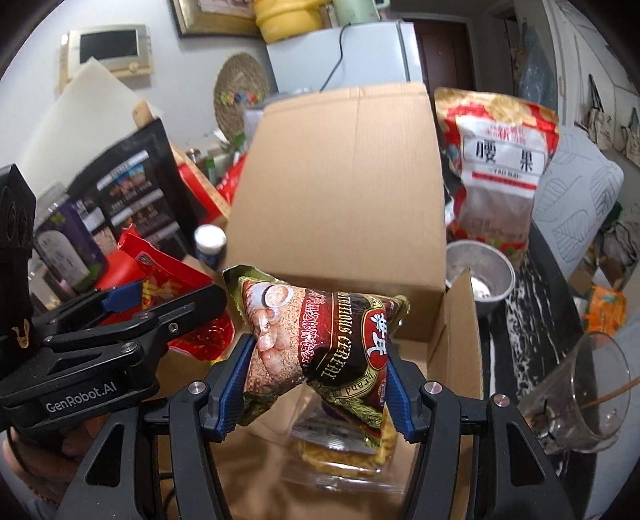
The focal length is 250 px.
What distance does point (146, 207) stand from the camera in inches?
9.72

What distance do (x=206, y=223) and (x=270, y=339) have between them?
247 mm

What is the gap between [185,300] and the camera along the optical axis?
0.11 metres

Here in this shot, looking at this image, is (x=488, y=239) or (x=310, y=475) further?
(x=488, y=239)

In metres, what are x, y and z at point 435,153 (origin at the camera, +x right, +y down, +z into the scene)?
(0.118, -0.118, 0.202)

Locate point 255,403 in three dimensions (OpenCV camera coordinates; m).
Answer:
(-0.025, 0.055, 0.092)

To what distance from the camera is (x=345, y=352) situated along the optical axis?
8.7cm

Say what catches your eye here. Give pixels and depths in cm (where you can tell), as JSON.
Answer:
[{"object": "black marble table", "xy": [532, 304]}, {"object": "glass mug", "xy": [580, 388]}, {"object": "cashew bag", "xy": [500, 168], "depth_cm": 20.5}, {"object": "box", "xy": [344, 180], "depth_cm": 23.0}, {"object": "metal cup", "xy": [480, 276], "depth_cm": 26.6}]

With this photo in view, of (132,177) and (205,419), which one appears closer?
(205,419)

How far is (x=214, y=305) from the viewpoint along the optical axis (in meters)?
0.12

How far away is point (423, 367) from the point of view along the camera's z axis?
0.724ft

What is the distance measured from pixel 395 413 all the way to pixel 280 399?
183 mm

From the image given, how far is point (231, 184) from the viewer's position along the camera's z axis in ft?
1.28

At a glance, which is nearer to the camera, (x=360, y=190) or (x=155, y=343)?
(x=155, y=343)

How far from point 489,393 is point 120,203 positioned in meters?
0.47

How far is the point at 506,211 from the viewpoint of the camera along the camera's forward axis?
0.22 metres

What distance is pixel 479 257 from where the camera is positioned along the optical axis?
261 mm

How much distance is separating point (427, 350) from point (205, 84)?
800 millimetres
